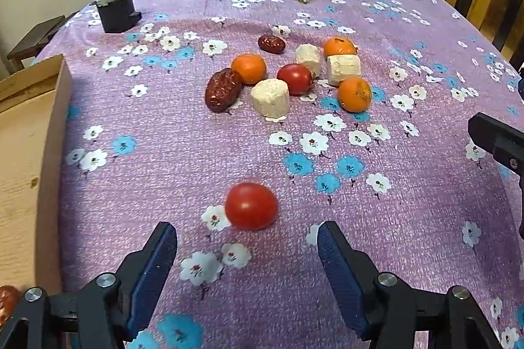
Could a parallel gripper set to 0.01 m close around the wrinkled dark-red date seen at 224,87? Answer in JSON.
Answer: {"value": false}
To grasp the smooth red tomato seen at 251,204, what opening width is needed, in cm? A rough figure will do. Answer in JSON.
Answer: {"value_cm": 3}
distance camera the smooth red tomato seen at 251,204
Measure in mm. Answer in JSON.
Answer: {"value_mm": 156}
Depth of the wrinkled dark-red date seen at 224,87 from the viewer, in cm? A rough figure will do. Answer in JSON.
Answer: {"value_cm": 22}
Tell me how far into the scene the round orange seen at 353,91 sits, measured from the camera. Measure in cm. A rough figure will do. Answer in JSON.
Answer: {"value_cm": 22}
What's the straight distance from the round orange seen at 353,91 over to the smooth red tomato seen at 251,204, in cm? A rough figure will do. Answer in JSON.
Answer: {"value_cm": 14}
